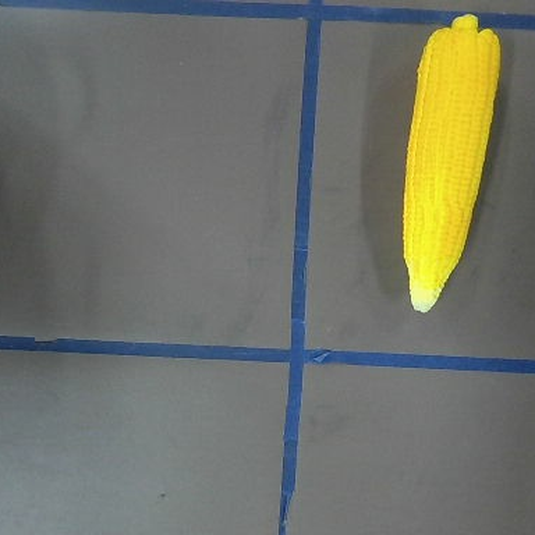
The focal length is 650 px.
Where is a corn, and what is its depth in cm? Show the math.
Position in the image: (450, 152)
Endpoints: (408, 158), (484, 168)
Span in pixels = sqrt((484 - 408)^2 + (168 - 158)^2) = 77 px
True span ≈ 4.8 cm
Depth = focal length * true span / span in pixels = 650 * 4.8 / 77 = 40.5 cm
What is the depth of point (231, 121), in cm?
44.6
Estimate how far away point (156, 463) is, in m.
0.47
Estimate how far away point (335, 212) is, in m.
0.45
